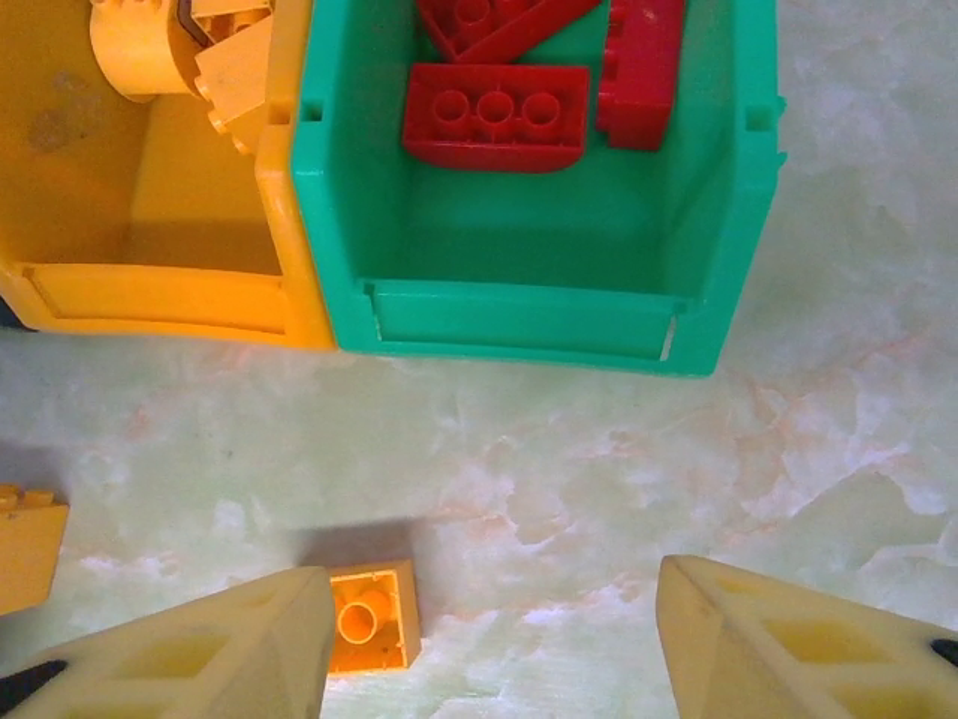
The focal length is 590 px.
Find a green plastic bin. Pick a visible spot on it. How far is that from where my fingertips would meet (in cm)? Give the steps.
Where the fingertips would meet: at (494, 588), depth: about 9.3 cm
Green plastic bin: at (609, 261), depth: about 21.5 cm
Forward = object depth - fingertip depth = 21.5 - 9.3 = 12.2 cm
Right of the fingertips: about 4.5 cm
Down from the fingertips: about -7.3 cm
Total distance = sqrt(forward^2 + right^2 + down^2) = sqrt(12.2^2 + 4.5^2 + (-7.3)^2) = 14.9 cm
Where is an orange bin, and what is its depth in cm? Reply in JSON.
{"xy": [141, 228], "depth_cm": 24.2}
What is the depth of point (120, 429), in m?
0.237
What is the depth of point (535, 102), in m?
0.203
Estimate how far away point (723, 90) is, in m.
0.149
